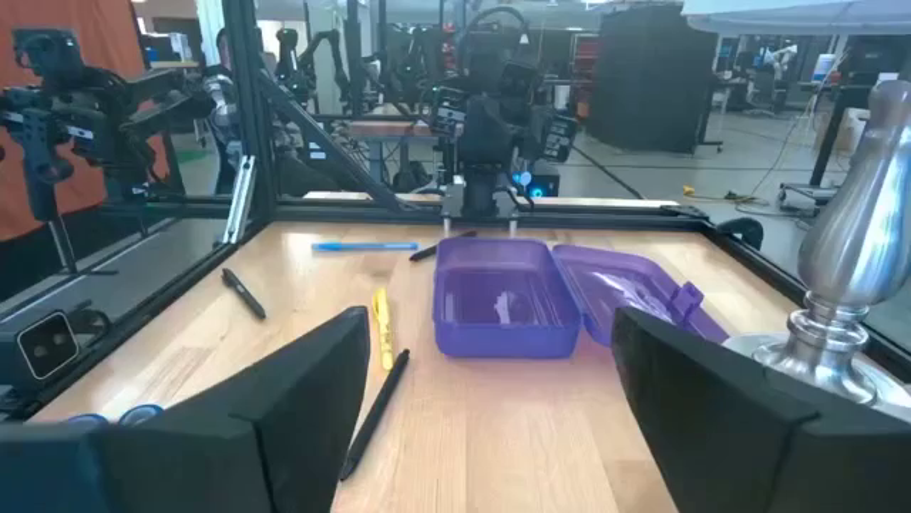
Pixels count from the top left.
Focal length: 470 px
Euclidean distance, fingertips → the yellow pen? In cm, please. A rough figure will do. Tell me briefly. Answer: Distance from the fingertips to the yellow pen: 41 centimetres.
